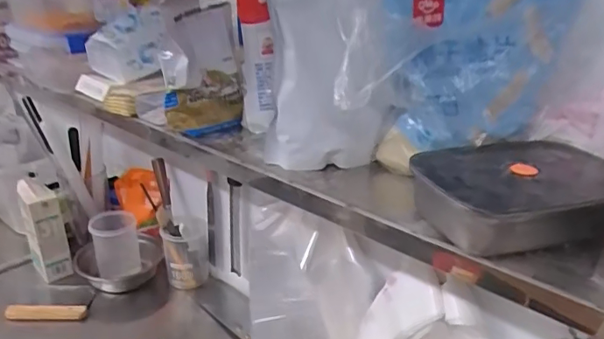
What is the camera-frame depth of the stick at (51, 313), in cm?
103.8
